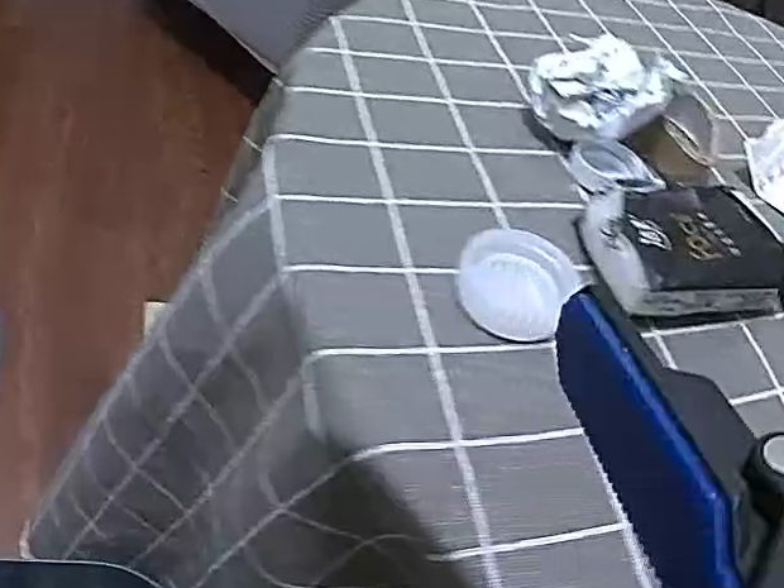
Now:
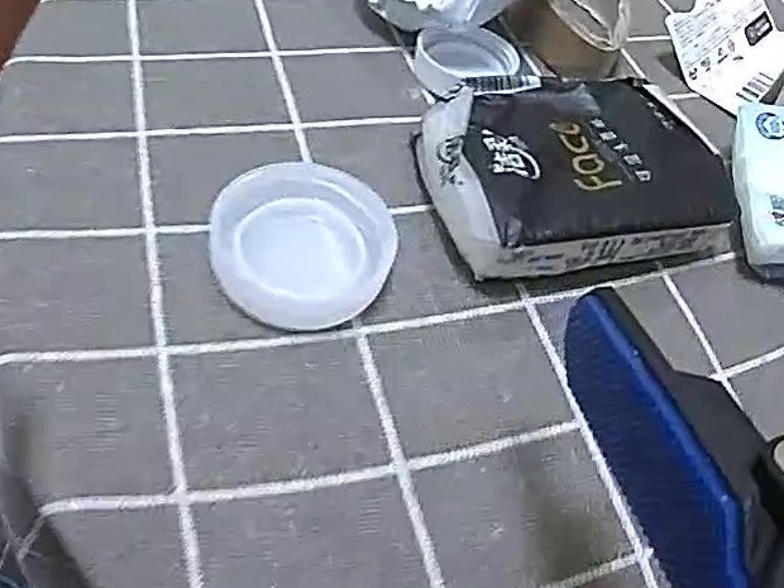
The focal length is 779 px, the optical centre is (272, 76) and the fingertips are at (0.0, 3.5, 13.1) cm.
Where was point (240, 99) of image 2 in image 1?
[454, 181]
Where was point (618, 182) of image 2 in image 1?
[719, 256]
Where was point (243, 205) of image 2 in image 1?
[476, 257]
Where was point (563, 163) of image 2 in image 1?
[682, 241]
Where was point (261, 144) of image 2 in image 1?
[474, 215]
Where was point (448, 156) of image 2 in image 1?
[609, 231]
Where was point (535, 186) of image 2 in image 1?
[668, 255]
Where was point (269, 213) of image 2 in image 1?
[492, 263]
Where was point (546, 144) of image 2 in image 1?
[671, 228]
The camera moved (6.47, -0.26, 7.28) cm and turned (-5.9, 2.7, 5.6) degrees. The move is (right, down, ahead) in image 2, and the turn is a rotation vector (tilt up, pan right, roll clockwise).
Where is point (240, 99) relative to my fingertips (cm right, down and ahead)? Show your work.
Same point in image 1: (454, 181)
Lens distortion: small
Corrected for the turn = (454, 181) rotated by (5.9, -2.7, -5.6) degrees = (420, 84)
Disparity in x = 420 - 240 = 180 px
Pixels from centre = 420 - 272 = 148 px
Depth = (focal length * move right - pixels from centre * move ahead) / disparity = (779 * 6.47 - 148 * 7.28) / 180 = (5040.13 - 1077.44) / 180 = 3962.69 / 180 = 22.0 cm
Right of the camera = (x - centre x) * depth / focal length = (240 - 272) * 22.0 / 779 = -0.9 cm
Down from the camera = (y - centre y) * depth / focal length = (99 - 76) * 22.0 / 779 = 0.6 cm
From the fingertips = (right, down, depth) - fingertips = (-0.9, 0.6, 22.0) - (0.0, 3.5, 13.1) = (-0.9, -2.9, 8.9) cm
Between the fingers? no
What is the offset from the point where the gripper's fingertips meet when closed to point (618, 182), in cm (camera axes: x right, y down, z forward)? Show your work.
Same point in image 1: (719, 256)
Lens distortion: too large to triangulate
Depth ≈ 17.0 cm
Right of the camera ≈ 8.2 cm
Down from the camera ≈ 2.5 cm
From the fingertips = (right, down, depth) - fingertips = (8.2, 2.5, 17.0) - (0.0, 3.5, 13.1) = (8.2, -1.0, 3.9) cm
Between the fingers? no
